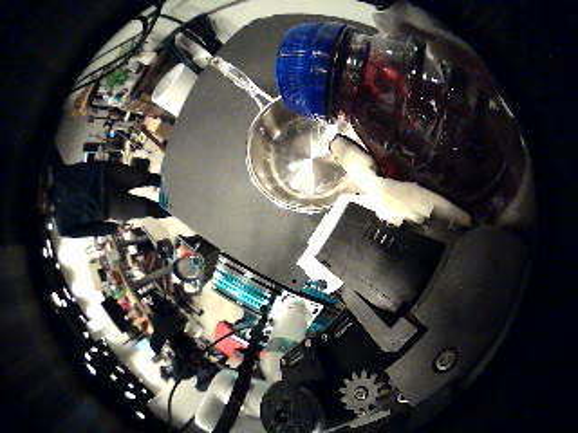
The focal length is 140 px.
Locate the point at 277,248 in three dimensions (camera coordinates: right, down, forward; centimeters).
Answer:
(-2.4, 7.5, 29.3)

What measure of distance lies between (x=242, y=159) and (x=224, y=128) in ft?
0.34

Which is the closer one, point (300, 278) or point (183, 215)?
point (300, 278)

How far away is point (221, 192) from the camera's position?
1.011 feet

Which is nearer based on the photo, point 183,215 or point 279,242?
point 279,242

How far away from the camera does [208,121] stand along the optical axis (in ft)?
0.98

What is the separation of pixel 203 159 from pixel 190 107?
0.719ft

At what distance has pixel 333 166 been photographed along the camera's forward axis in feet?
0.78

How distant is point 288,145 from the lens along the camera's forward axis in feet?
0.81

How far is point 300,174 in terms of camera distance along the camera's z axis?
0.833ft

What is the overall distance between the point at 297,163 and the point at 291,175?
2.6 centimetres

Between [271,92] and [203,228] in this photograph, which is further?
[203,228]

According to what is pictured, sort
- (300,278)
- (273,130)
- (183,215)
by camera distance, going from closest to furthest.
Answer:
(273,130), (300,278), (183,215)

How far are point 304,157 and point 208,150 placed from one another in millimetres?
246

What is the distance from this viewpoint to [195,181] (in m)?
0.32

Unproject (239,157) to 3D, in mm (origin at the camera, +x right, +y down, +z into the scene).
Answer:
(-111, -125, 291)

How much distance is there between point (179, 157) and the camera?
332 millimetres

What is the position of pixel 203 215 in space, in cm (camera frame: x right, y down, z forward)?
(-22.3, 0.6, 32.9)

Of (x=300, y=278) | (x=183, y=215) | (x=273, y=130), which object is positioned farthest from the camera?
(x=183, y=215)

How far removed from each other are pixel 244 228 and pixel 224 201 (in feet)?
0.26

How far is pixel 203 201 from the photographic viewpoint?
32.4cm

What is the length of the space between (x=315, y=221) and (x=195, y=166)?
33.4 cm

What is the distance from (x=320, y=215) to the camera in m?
0.27
